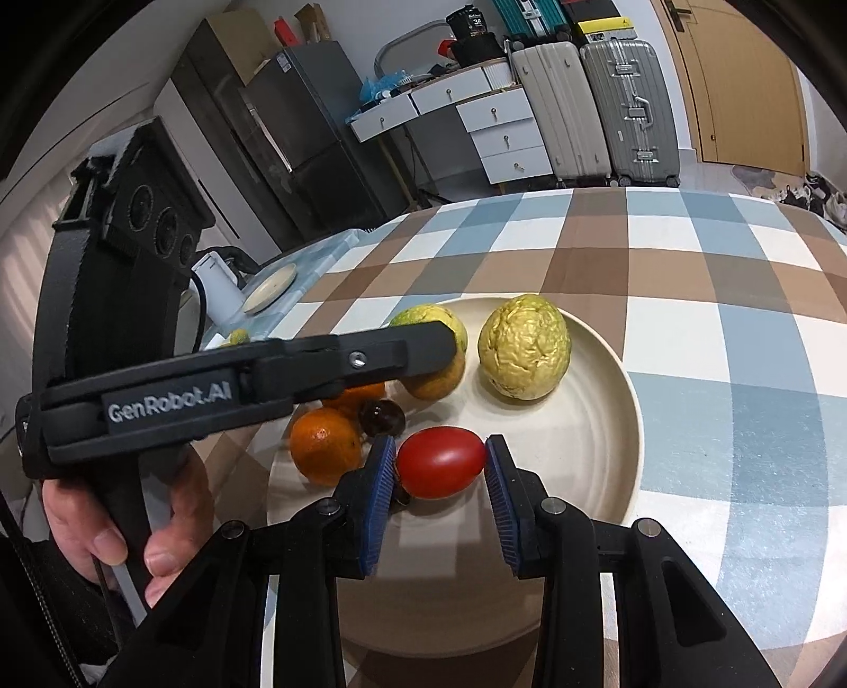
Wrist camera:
breadth of the green fruit at x=524, y=340 (inches) ... 1.8
camera-nearest of the refrigerator at x=304, y=101 and the tomato at x=439, y=462 ... tomato
real distance the tomato at x=439, y=462 to the green fruit at x=524, y=340 (inches) ... 2.6
